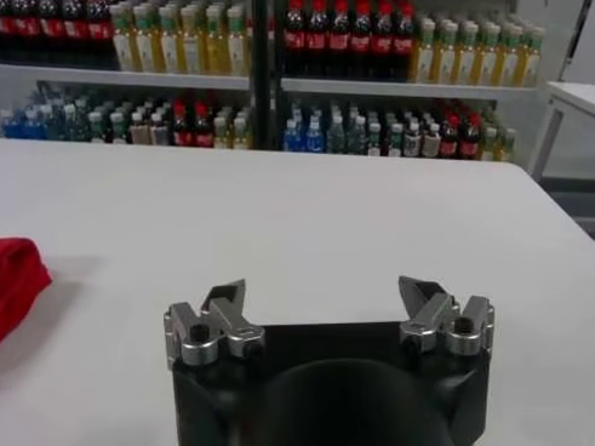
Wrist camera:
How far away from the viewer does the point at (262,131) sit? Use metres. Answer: roughly 1.36m
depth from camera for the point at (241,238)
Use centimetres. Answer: roughly 45cm
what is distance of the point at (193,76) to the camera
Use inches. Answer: roughly 53in
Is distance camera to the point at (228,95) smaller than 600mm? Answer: no
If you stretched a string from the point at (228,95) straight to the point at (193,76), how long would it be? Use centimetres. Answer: roughly 23cm
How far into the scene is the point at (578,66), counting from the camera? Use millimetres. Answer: roughly 1770mm
